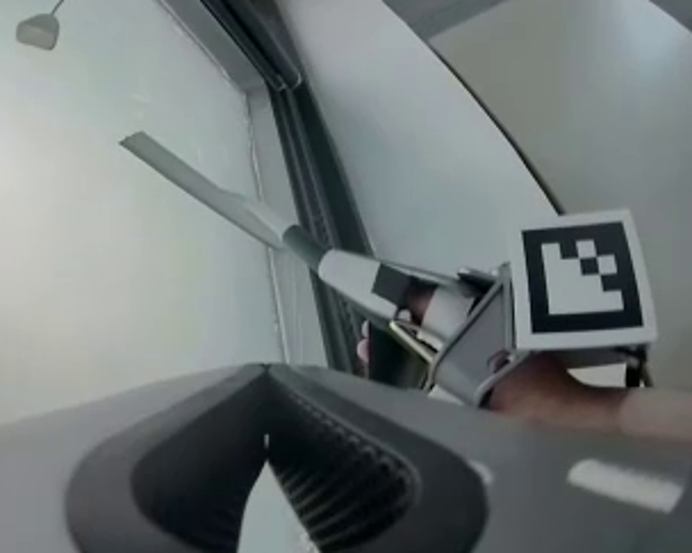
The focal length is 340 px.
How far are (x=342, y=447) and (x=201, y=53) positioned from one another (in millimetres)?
583

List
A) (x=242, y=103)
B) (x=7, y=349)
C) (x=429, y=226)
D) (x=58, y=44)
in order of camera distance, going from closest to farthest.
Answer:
(x=7, y=349)
(x=58, y=44)
(x=429, y=226)
(x=242, y=103)

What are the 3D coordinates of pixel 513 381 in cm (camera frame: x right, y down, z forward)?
(7.9, 5.0, 16.1)

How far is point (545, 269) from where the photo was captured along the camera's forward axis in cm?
15.6

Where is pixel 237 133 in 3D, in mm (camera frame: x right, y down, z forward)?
(-163, -220, 479)

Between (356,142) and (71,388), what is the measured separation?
0.536 meters

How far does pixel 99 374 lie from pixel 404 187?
451 millimetres

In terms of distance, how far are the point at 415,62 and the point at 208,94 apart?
1.261 feet

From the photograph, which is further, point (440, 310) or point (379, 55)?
point (379, 55)

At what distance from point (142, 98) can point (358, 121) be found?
392 mm

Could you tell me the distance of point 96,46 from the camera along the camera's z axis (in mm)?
220

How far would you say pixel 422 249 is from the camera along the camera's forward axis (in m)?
0.470

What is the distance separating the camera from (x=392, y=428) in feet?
0.259

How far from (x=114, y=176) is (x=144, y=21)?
0.886ft

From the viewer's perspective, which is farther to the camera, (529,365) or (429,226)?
(429,226)

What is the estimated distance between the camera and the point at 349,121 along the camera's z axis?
0.582 metres

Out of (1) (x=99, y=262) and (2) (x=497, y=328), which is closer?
(2) (x=497, y=328)

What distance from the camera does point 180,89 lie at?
0.353 metres

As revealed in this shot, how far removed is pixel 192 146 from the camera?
1.127 ft

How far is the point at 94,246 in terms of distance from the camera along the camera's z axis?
0.185 m

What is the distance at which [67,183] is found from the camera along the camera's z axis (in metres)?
0.172

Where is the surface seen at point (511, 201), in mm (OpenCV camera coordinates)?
(218, -91, 437)

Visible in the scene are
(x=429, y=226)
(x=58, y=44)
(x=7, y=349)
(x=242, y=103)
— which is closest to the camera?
(x=7, y=349)
